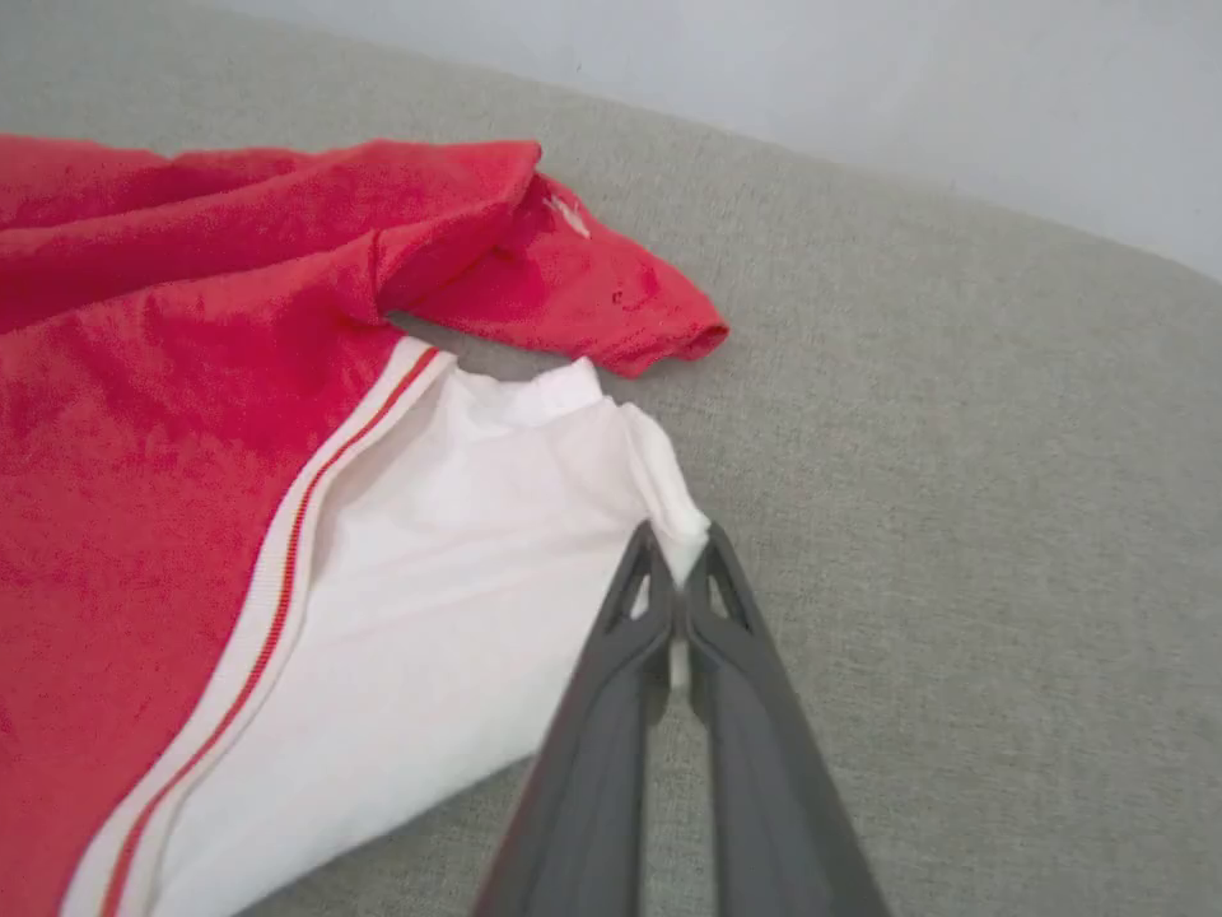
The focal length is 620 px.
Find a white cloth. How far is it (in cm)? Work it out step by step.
Position in the image: (476, 520)
Edges: (310, 587), (512, 759)
Size in pixels = √((512 − 310)² + (759 − 587)²) = 265 px
True size ≈ 7.0 cm
Distance from the camera = focal length × true size ÷ size in pixels = 620 × 7.0 ÷ 265 = 16.4 cm
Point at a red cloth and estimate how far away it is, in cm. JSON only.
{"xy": [131, 339], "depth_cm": 17.0}
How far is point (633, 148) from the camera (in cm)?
28.9
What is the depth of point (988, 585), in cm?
20.8
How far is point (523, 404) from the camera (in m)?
0.194
